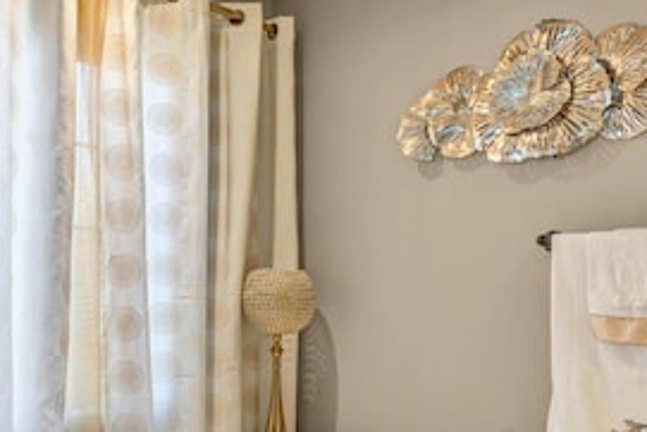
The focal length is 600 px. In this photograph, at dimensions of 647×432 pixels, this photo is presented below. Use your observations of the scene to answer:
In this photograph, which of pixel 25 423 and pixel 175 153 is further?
pixel 175 153

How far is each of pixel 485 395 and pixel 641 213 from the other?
0.64 meters

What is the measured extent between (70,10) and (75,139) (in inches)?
13.3

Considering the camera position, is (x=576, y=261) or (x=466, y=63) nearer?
(x=576, y=261)

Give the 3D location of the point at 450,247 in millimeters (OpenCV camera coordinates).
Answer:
(381, 108, 1837)

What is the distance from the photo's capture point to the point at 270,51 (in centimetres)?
224

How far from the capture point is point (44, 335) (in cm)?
154

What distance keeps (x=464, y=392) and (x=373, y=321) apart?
39cm

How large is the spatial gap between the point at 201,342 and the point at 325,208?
2.15 feet

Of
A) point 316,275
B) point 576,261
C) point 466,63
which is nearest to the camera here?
point 576,261

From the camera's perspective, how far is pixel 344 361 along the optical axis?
2.06m

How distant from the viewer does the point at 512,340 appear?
168cm

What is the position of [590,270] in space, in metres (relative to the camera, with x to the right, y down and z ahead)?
(0.64, 0.14, 1.46)

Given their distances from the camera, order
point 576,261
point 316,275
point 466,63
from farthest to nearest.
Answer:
point 316,275, point 466,63, point 576,261

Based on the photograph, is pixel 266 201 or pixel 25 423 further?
pixel 266 201

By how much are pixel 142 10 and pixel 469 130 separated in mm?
1076

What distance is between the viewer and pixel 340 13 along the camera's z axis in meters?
2.20

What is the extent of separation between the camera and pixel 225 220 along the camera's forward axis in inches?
80.4

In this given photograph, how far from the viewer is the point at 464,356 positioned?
177 centimetres

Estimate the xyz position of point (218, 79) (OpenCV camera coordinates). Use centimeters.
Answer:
(-37, -45, 213)

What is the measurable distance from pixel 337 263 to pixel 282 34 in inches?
32.9

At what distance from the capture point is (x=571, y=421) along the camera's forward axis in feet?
4.70

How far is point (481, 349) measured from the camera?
174 cm
